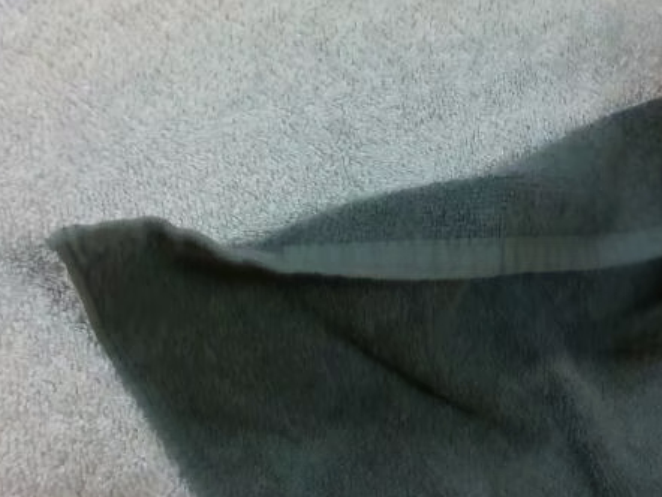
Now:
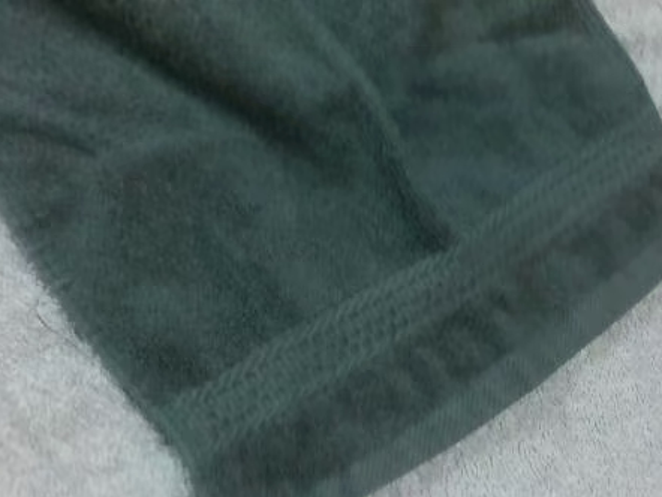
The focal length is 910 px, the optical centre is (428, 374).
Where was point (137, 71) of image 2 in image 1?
[342, 348]
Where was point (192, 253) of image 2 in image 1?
out of view
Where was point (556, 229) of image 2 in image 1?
out of view
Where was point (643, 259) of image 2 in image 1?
out of view
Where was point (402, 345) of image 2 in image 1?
out of view
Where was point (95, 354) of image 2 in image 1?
out of view
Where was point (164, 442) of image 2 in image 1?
out of view
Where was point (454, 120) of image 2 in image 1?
[647, 380]
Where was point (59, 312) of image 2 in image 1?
out of view
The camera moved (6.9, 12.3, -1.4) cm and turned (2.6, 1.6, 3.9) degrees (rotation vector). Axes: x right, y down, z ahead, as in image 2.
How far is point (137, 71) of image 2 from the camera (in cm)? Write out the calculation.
Same point in image 1: (342, 348)
Lens distortion: small
Without the rotation = (342, 348) rotated by (-2.6, -1.6, -3.9) degrees = (316, 396)
Parallax in y = 396 - 71 = 325 px
Pixels from centre = 396 - 374 = 22 px
Depth = (focal length * move down - pixels from centre * move ahead) / parallax = (910 * 12.3 - 22 * (-1.4)) / 325 = (11193 - (-30.8)) / 325 = 11223.8 / 325 = 34.5 cm
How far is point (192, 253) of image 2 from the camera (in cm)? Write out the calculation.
Same point in image 1: out of view, so can't triangulate
Depth ~ 33.8 cm
